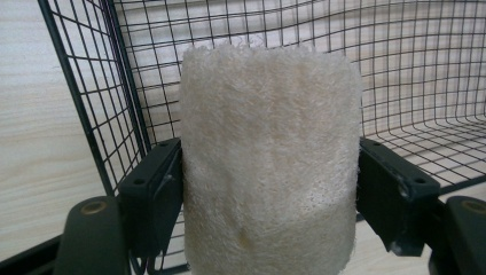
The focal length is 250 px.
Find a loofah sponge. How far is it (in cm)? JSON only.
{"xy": [271, 100], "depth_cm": 6.7}
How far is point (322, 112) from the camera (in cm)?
7.1
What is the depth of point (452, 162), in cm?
25.6
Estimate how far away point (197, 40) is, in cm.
16.8
